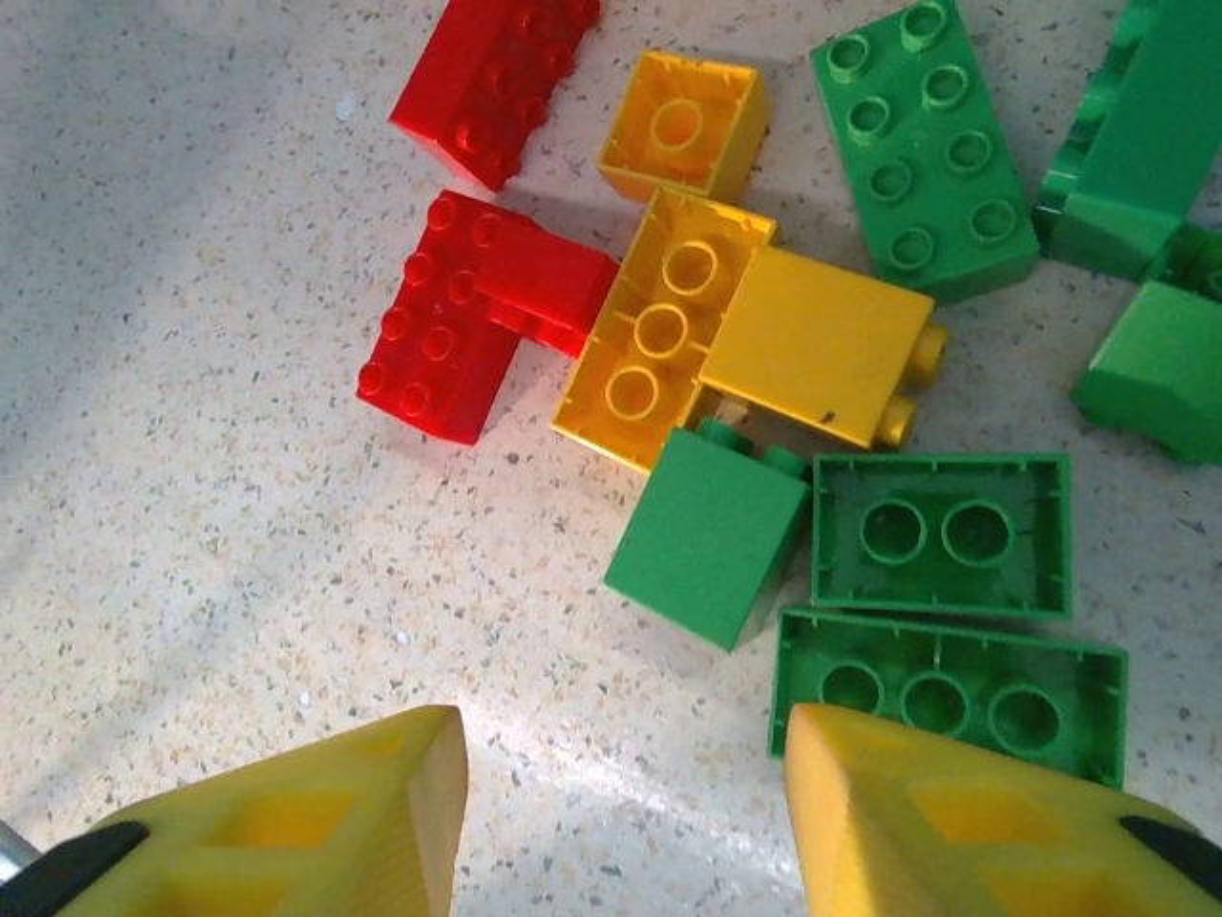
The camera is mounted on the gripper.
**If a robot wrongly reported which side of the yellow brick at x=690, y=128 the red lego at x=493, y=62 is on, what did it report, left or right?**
right

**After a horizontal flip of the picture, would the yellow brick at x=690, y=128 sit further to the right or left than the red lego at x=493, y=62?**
left

